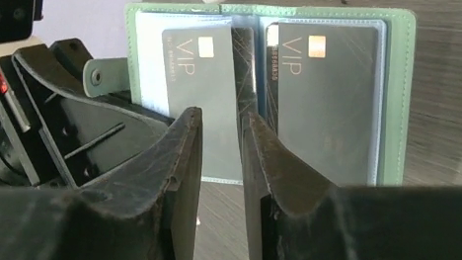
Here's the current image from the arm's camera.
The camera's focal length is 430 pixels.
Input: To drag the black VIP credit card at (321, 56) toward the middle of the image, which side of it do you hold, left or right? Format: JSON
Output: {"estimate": "left"}
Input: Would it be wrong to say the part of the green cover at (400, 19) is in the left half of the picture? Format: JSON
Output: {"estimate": "yes"}
